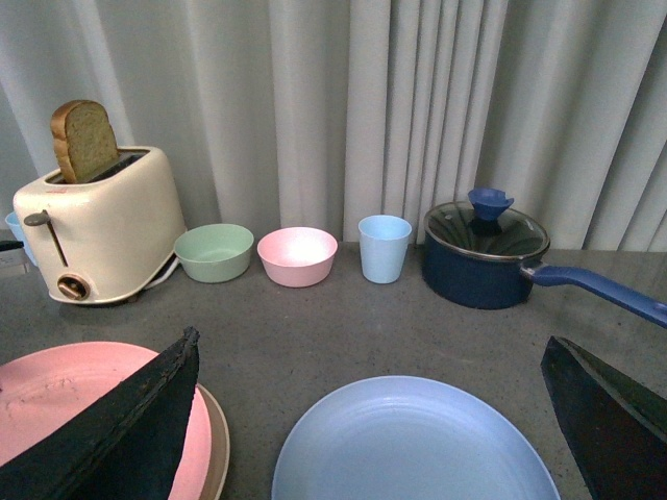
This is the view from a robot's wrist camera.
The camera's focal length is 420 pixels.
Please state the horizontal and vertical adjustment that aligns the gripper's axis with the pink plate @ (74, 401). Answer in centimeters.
left: 26.0 centimeters, down: 25.3 centimeters
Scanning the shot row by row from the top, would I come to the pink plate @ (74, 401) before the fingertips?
no
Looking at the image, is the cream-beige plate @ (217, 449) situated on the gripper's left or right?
left
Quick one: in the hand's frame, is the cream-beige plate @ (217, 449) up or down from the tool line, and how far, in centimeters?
down: 24.5 centimeters
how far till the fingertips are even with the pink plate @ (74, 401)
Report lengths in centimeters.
19.7 centimeters
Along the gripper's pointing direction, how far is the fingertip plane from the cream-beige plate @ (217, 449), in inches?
5.6 inches
